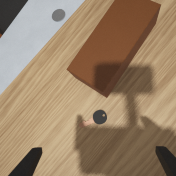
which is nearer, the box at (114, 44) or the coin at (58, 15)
Looks like the box.
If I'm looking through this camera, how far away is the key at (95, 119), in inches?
I'd estimate 8.9 inches.
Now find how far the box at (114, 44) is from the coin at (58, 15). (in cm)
Best guess: 13.6 centimeters.
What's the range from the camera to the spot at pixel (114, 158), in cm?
I'd estimate 21.1 centimeters.
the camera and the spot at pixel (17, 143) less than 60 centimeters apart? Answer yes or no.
yes
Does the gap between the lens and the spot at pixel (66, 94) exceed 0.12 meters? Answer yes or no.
yes
